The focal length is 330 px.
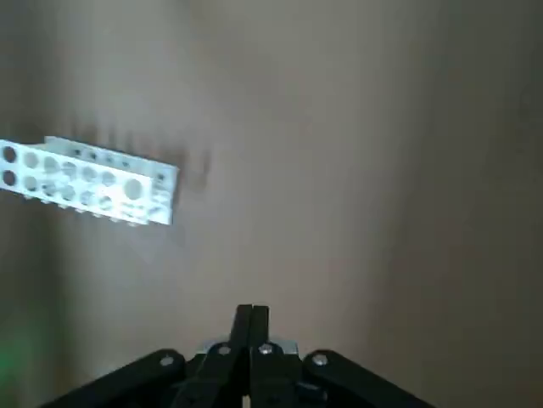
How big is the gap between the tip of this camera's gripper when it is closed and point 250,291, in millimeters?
423

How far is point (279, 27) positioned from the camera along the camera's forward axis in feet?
1.495

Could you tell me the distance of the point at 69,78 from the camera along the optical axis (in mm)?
507

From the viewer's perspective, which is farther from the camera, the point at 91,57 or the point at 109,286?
the point at 109,286

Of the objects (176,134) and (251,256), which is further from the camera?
(251,256)

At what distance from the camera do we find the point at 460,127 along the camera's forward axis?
0.464 meters

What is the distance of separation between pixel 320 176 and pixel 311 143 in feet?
0.170

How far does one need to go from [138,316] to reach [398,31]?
629 millimetres

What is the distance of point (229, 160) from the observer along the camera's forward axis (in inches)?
20.16

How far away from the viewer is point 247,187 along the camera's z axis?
20.48 inches

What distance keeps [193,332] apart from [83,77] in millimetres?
466

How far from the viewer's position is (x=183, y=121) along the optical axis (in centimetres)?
50.5

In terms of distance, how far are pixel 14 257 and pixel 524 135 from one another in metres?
0.862

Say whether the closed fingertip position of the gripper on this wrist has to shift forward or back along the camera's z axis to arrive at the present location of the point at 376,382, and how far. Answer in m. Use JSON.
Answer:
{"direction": "back", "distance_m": 0.064}

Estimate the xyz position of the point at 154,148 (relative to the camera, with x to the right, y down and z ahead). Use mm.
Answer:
(-187, -91, 521)

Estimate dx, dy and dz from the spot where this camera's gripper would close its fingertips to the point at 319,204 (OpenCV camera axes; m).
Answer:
(0.082, -0.056, 0.359)

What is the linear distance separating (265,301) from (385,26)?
45.8cm

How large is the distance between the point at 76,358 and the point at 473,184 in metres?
0.779

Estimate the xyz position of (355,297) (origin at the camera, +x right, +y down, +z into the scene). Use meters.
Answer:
(0.139, 0.153, 0.548)

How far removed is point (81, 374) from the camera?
0.655 metres

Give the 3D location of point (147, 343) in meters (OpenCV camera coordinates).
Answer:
(-0.237, 0.262, 0.618)

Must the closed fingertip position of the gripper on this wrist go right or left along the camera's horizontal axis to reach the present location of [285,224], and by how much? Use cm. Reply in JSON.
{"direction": "right", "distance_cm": 2.9}

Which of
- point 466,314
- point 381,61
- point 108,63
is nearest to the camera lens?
point 381,61

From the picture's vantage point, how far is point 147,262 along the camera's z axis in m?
0.574

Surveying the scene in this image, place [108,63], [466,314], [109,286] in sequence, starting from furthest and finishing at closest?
1. [109,286]
2. [466,314]
3. [108,63]

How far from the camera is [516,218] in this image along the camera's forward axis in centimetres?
48.7

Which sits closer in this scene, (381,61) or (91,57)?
(381,61)
